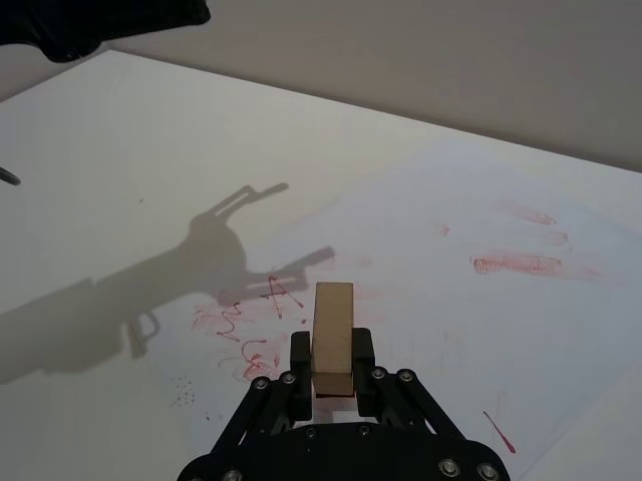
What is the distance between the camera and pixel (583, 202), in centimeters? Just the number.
28.4
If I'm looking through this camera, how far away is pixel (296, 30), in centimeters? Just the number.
39.6
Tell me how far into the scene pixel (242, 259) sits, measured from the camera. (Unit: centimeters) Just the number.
28.6
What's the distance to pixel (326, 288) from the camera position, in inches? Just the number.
7.1
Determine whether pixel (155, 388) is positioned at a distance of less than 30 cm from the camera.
Yes.
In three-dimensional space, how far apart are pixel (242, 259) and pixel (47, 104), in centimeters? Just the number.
41.3
